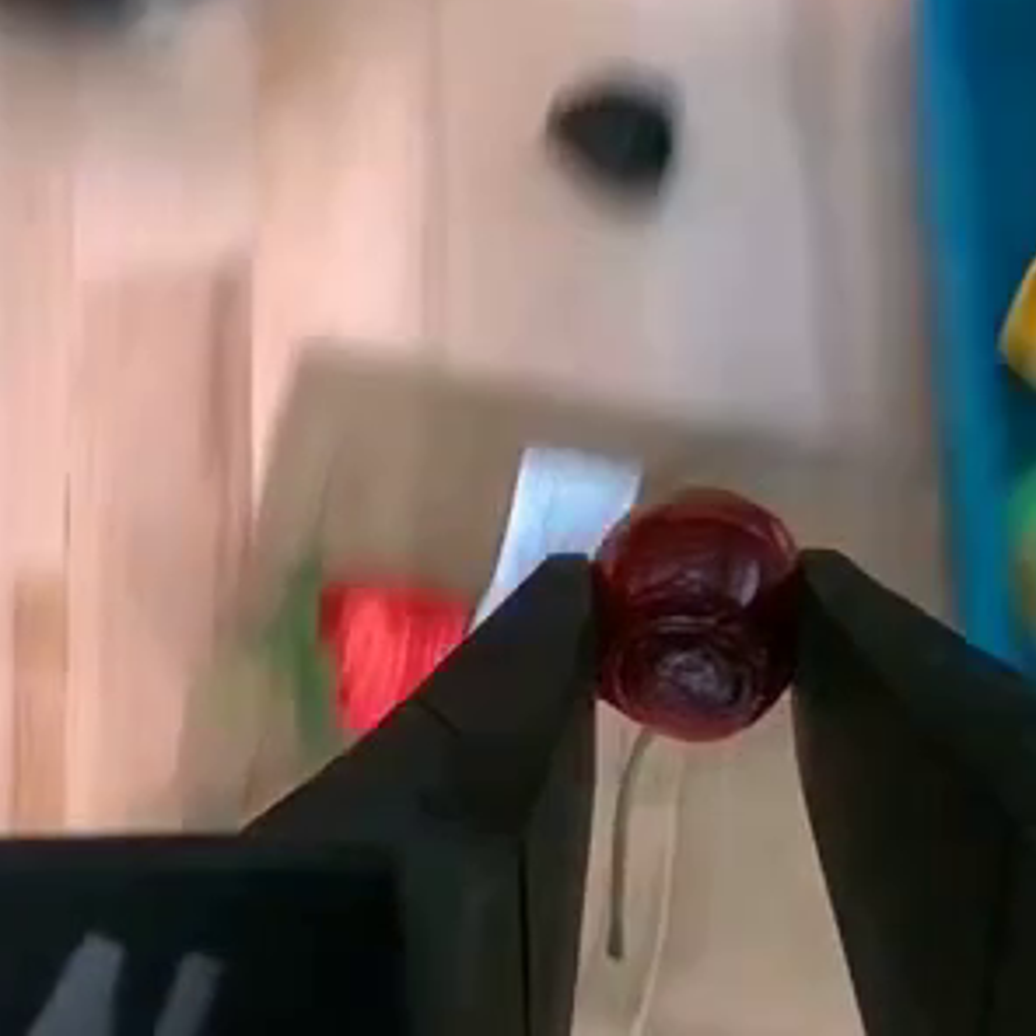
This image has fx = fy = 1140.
the on-screen vertical direction for getting the red cherry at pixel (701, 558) to the small dark ball is up
the small dark ball is the destination; in depth from the camera, the red cherry goes farther
The direction the red cherry must move sideways to be horizontally centred in the image is left.
